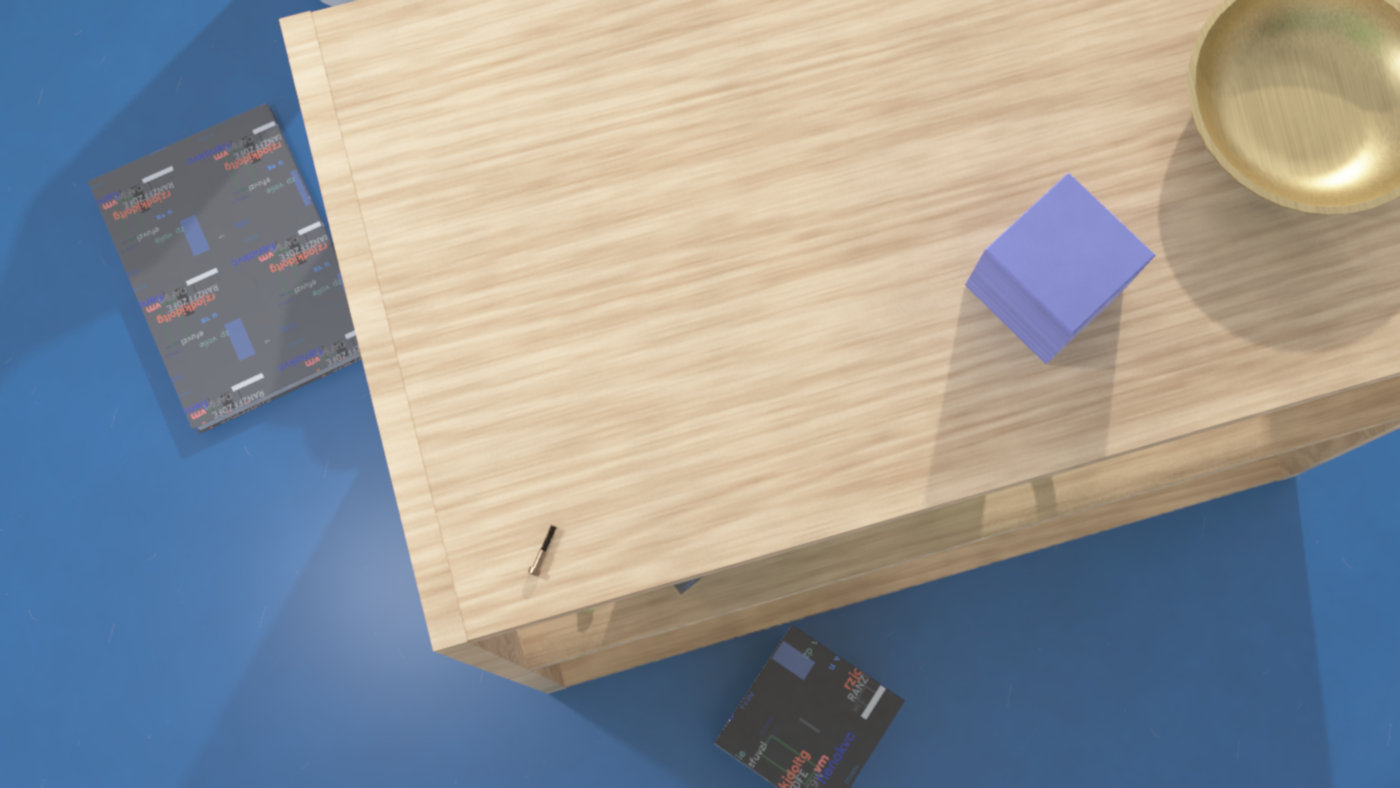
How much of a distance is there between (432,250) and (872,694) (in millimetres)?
433

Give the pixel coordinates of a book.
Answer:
(230, 267)

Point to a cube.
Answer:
[1057, 267]

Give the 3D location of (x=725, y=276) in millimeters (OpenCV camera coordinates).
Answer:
(10, -47, 605)

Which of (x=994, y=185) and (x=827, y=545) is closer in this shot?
(x=994, y=185)

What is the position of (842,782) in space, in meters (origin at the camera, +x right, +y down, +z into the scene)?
(0.084, 0.229, 0.892)

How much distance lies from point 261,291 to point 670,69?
50.9 cm

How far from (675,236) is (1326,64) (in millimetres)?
277

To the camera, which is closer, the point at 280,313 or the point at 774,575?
the point at 774,575

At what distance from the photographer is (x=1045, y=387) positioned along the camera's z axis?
23.40 inches

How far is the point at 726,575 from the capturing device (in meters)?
0.788

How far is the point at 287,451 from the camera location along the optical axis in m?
1.031

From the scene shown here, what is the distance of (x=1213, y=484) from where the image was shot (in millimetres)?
1012

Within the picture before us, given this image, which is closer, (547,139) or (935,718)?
(547,139)

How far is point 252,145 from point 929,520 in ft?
1.856

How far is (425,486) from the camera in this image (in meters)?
0.585

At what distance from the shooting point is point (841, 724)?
0.899 metres

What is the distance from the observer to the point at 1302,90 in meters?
0.619

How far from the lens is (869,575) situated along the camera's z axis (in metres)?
0.998
